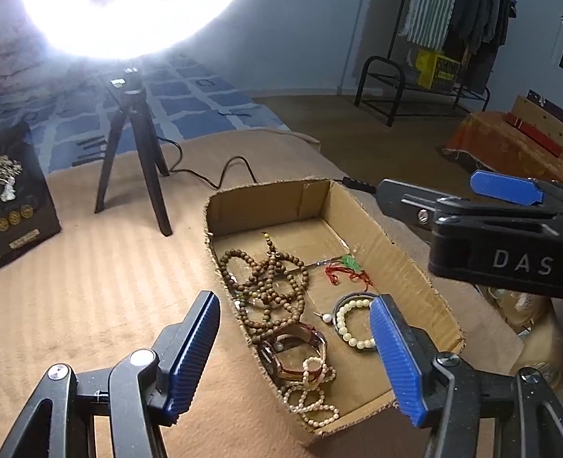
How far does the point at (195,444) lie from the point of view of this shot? 19.0 cm.
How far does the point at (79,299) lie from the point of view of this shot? 26.8 cm.
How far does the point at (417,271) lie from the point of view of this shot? 27.9 cm.
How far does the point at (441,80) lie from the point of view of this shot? 176.9 cm.
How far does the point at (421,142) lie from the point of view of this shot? 159.7 cm.
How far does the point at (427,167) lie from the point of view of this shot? 135.6 cm.
